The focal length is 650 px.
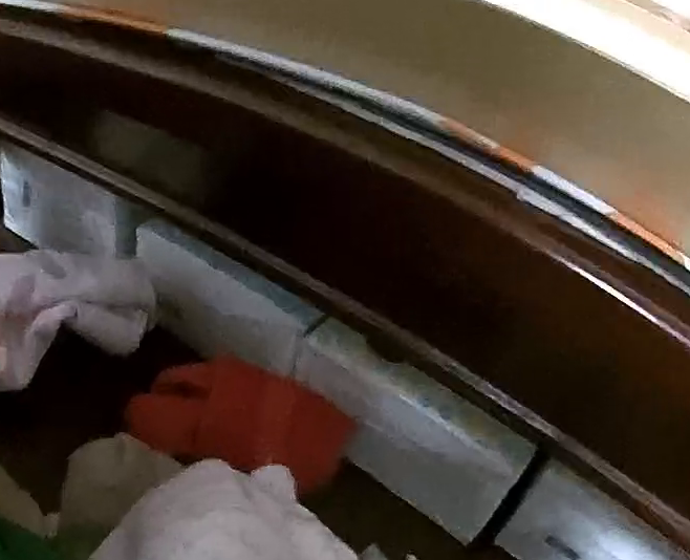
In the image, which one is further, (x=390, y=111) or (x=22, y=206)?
(x=22, y=206)

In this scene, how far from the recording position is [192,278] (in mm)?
257

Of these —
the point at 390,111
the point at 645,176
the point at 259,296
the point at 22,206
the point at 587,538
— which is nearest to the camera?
the point at 645,176

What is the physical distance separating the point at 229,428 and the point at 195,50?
115mm

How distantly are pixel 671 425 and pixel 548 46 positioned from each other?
8.0cm

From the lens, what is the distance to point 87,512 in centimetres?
17.5

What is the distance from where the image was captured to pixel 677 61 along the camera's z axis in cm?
31.0

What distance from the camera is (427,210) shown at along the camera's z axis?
0.437 ft

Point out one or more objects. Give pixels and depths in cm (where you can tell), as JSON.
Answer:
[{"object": "dark wooden worktop", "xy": [562, 300], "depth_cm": 12.4}, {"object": "white garment", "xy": [249, 548]}]

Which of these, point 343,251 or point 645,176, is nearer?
point 645,176

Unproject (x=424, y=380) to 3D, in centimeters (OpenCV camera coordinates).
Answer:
(2.8, 3.5, 22.6)

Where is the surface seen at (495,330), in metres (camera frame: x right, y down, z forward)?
(0.033, 0.010, 0.140)

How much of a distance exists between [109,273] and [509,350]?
16.1 centimetres

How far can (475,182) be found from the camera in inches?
5.13

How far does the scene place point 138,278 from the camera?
244mm

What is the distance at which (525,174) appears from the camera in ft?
0.420

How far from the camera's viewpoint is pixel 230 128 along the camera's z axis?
0.151 meters

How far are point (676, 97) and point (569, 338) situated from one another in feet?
0.179
